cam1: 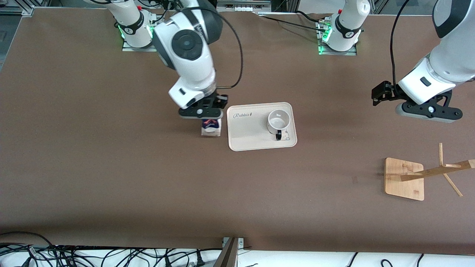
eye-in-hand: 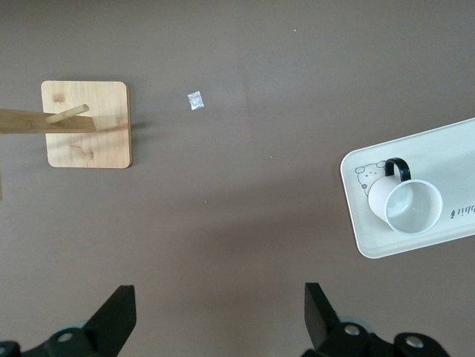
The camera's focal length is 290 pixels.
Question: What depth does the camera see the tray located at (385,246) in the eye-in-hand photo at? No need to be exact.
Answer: approx. 0.56 m

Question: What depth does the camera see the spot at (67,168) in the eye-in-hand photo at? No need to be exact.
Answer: approx. 0.56 m

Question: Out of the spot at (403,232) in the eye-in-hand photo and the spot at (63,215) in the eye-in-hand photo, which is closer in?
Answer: the spot at (403,232) in the eye-in-hand photo

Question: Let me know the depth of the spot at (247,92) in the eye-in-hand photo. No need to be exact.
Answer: approx. 0.52 m

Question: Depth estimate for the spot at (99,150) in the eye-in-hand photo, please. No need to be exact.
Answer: approx. 0.54 m

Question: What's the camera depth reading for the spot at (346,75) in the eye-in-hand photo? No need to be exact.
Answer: approx. 0.51 m

